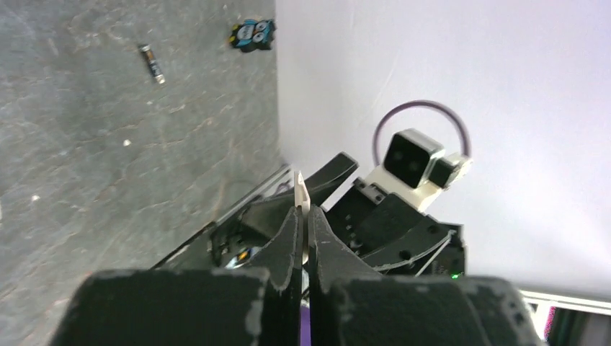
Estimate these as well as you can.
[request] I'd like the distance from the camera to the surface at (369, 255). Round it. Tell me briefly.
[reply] From the viewpoint of this photo, the surface at (369, 255) is 8 in away.
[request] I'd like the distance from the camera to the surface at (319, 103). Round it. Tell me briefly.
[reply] From the viewpoint of this photo, the surface at (319, 103) is 31 in away.
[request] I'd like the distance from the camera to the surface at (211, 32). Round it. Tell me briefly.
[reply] From the viewpoint of this photo, the surface at (211, 32) is 18 in away.
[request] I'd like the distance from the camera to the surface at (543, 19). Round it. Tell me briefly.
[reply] From the viewpoint of this photo, the surface at (543, 19) is 25 in away.
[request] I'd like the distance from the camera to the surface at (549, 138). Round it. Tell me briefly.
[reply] From the viewpoint of this photo, the surface at (549, 138) is 27 in away.
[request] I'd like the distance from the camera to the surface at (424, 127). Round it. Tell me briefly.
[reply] From the viewpoint of this photo, the surface at (424, 127) is 29 in away.
